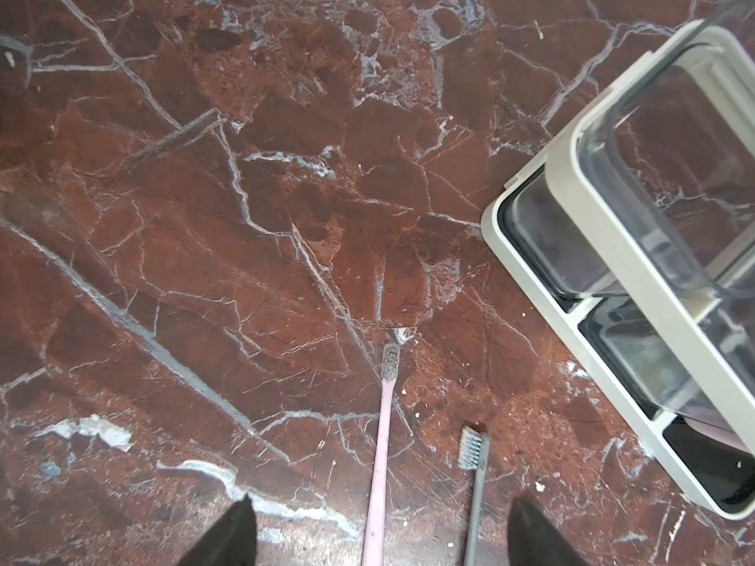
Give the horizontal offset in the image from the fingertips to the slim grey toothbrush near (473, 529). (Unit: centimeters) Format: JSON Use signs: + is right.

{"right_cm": 5.6}

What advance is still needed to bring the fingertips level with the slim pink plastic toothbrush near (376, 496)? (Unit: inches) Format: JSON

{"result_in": 3.3}

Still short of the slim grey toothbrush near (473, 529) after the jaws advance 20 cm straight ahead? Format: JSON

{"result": false}

